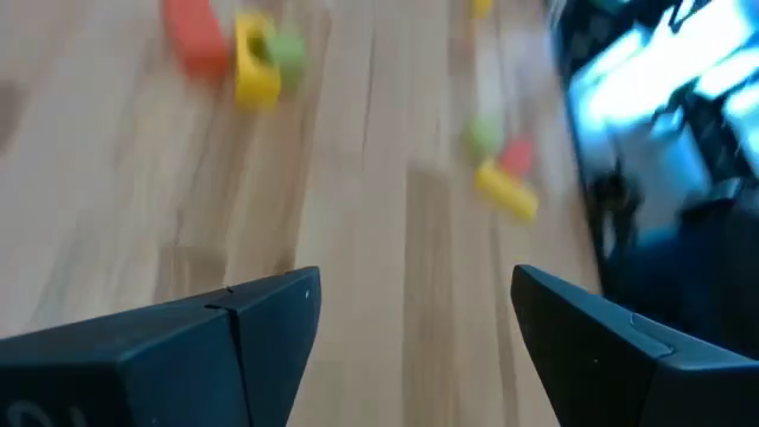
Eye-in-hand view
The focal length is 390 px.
- Please report the left/right offset of the red block at column 193, row 31 from the gripper. Answer in centimeters. No need to be exact.
- Left: 15 centimetres
- how far to the yellow block at column 502, row 187 from the fingertips
Answer in centimeters. No need to be exact.
- 29 centimetres
- What is the forward (approach-axis) distance from the jaw tips to the red block at column 193, row 31, in centimeters? No need to be exact.
- 20 centimetres
